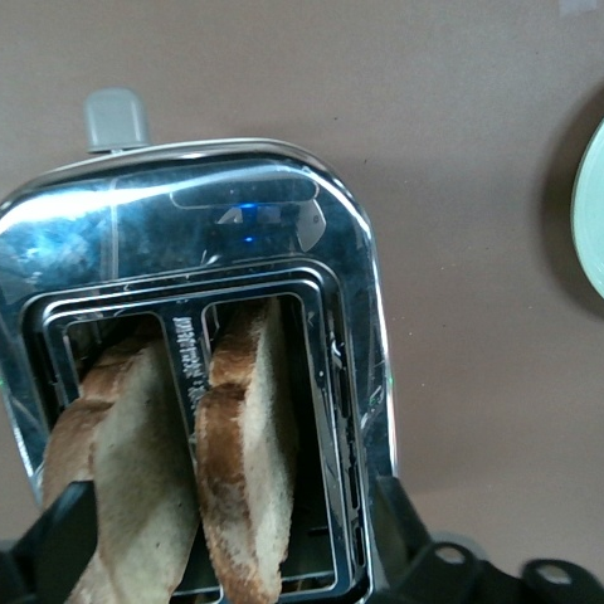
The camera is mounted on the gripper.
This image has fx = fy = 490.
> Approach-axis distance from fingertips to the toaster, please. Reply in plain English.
Counting only the direction the gripper points, the toaster is ahead of the jaw tips by 9 mm.
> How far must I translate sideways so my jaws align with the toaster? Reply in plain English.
To line the gripper up with the toaster, it needs to move 22 mm left.
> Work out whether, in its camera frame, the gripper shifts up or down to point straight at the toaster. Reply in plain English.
In this camera frame, the fingers aim at the toaster once they move up.
